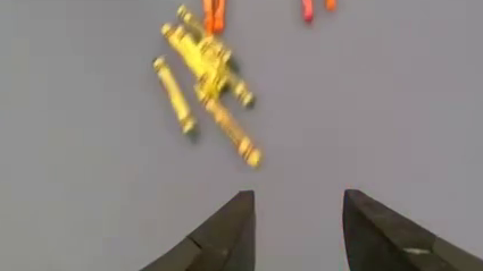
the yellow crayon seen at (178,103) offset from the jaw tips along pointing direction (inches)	8.3
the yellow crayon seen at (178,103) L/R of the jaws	left
